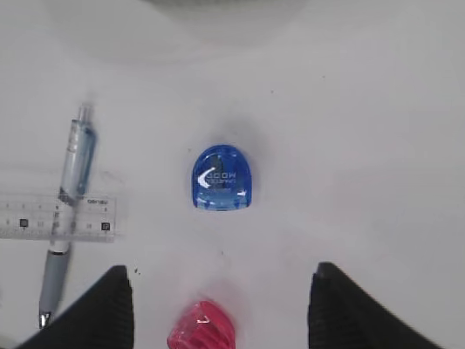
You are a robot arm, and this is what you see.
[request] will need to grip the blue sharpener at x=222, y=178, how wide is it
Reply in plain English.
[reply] From the image, the width of the blue sharpener at x=222, y=178 is estimated at 3.6 centimeters.
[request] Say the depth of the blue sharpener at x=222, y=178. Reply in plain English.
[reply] From the viewpoint of this photo, the blue sharpener at x=222, y=178 is 25.4 centimeters away.
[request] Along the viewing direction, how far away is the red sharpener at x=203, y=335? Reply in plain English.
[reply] The distance from the camera to the red sharpener at x=203, y=335 is 26.9 centimeters.
